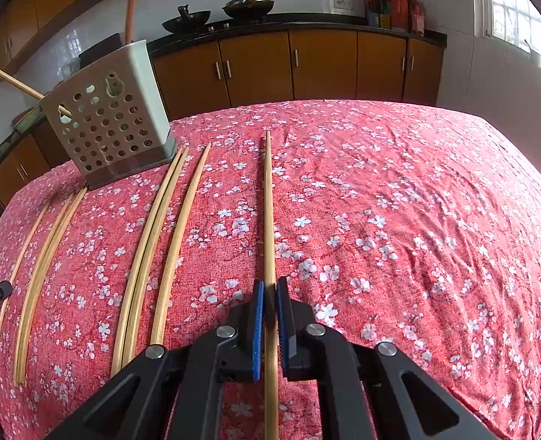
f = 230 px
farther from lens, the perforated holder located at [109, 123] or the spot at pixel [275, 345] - the perforated holder located at [109, 123]
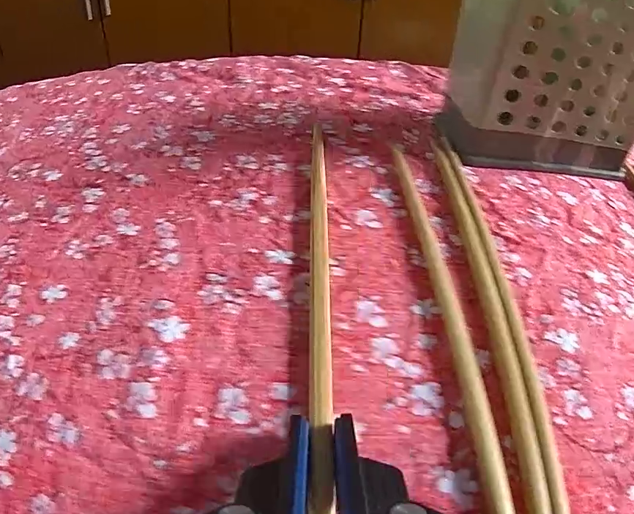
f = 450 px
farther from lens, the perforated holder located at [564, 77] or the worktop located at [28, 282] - the perforated holder
